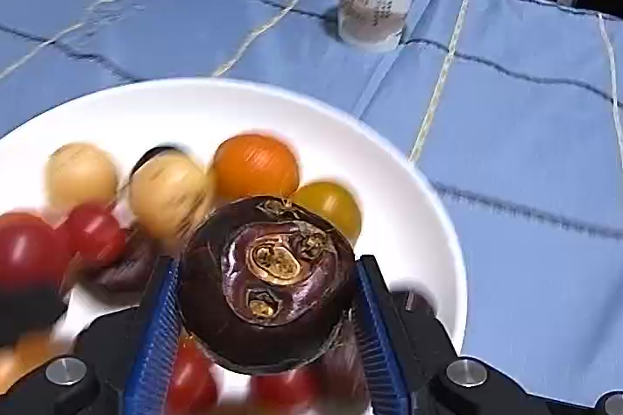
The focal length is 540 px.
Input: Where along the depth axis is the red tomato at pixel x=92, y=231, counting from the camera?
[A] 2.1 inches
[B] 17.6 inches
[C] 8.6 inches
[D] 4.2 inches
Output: C
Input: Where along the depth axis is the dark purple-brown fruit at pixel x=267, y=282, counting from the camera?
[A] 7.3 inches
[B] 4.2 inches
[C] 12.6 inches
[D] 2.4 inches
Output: B
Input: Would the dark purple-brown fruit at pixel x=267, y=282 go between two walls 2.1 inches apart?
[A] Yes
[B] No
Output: A
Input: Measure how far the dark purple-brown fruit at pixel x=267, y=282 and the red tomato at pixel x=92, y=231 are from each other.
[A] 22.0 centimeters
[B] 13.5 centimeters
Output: B
